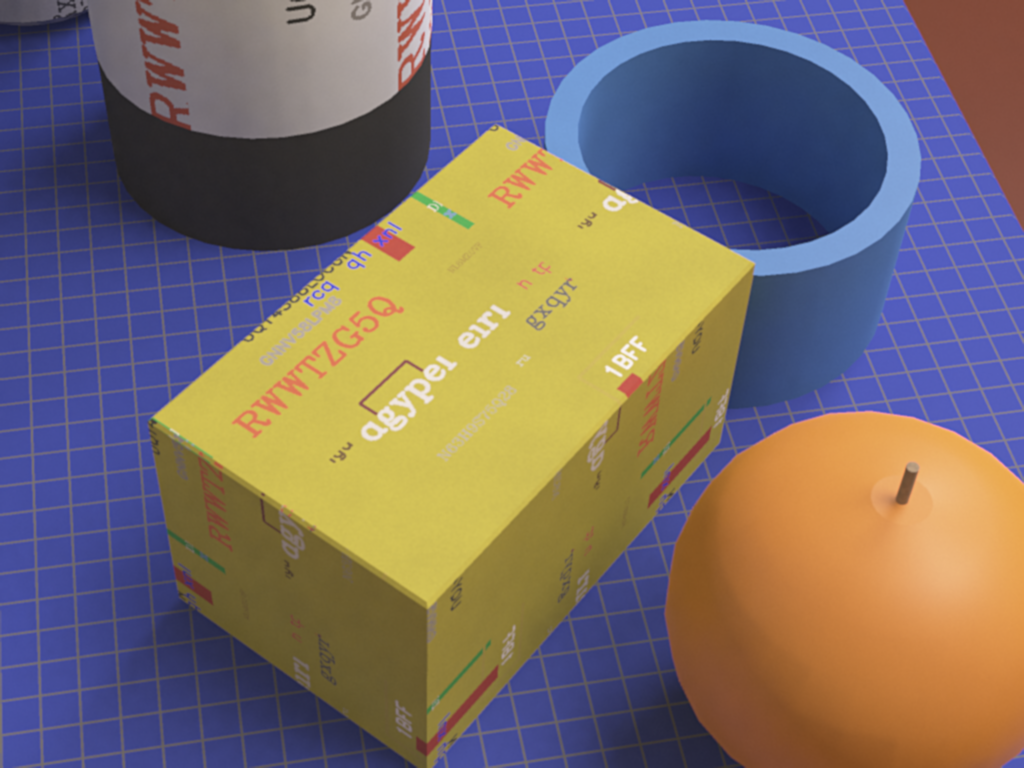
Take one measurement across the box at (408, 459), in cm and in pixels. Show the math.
Physical span ≈ 13.0 cm
Opposite edges: (245, 644), (637, 201)
Span in the image = √((637 - 245)² + (644 - 201)²) = 592 px
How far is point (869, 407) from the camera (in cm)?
45.7
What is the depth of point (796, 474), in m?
0.352
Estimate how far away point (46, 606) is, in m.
0.410
